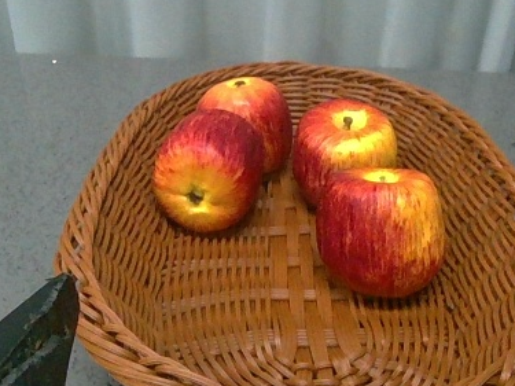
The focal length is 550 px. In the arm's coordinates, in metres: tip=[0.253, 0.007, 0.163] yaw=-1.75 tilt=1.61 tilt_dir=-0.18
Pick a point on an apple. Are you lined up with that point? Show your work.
Apple: at (379, 224)
Going straight down, the gripper lands: below the image
Gap right in the image ≈ 0.056 m
Gap up in the image ≈ 0.138 m
Image right, in the arm's axes = (cos(yaw), sin(yaw)) = (cos(-1.75), sin(-1.75)) = (-0.178, -0.984)
Image up, in the arm's axes = (-sin(yaw), cos(yaw)) = (0.984, -0.178)
Move = gap right · image right + gap up · image up = 0.056 · (-0.178, -0.984) + 0.138 · (0.984, -0.178) = (0.126, -0.080) m
New position = tip + move = (0.253, 0.007) + (0.126, -0.080) = (0.379, -0.073) m
Distance to move = √(0.126² + (-0.080)²) = 0.149 m
Lined up (within 0.02 m)? 0.149 ≥ 0.02, so no
